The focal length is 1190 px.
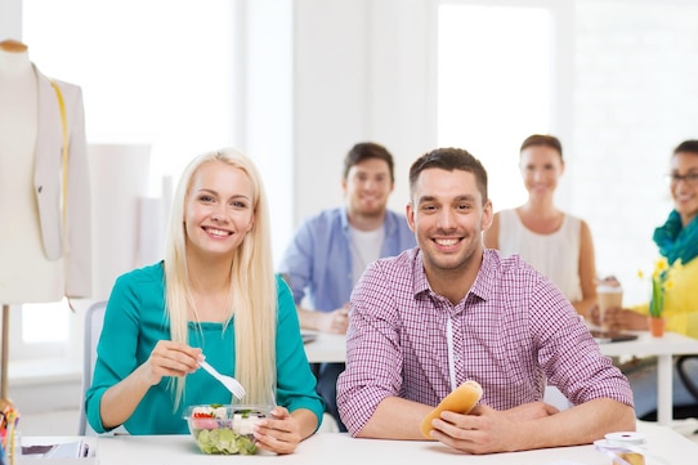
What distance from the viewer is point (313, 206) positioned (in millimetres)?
5050

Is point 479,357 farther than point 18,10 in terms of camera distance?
No

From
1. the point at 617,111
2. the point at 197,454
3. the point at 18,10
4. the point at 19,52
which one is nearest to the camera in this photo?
the point at 197,454

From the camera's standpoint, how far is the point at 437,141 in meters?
5.27

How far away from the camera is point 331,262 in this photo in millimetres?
4552

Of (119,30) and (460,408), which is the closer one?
(460,408)

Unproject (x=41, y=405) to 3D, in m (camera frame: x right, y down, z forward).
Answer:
(-1.20, 0.68, 4.70)

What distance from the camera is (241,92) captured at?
5.44 metres

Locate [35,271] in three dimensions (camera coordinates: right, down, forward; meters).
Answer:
(-0.85, 0.11, 3.26)

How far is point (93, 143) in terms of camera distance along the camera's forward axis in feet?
14.7

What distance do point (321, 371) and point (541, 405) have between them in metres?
1.87

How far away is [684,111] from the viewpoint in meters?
6.10

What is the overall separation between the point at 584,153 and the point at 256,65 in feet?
5.56

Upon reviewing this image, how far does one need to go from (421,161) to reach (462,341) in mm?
419

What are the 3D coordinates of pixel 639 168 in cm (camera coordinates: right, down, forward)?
(146, -32, 596)

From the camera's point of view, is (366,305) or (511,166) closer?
(366,305)

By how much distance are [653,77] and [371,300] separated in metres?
3.73

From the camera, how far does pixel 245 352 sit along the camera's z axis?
253 centimetres

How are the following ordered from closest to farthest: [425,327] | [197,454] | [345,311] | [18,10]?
[197,454] < [425,327] < [345,311] < [18,10]

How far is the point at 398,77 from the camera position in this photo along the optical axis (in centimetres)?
511

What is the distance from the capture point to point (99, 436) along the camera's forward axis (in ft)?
8.11

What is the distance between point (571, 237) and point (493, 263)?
1.97 metres

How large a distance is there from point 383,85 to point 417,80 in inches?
6.2
